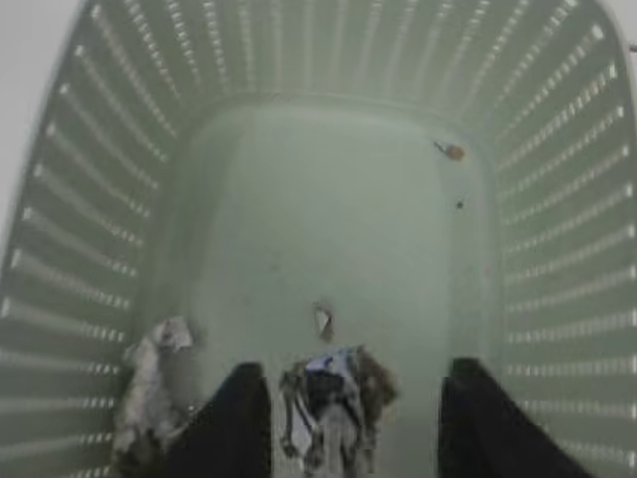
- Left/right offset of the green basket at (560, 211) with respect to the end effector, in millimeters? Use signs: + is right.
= 68
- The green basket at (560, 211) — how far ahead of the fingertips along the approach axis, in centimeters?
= 11.2
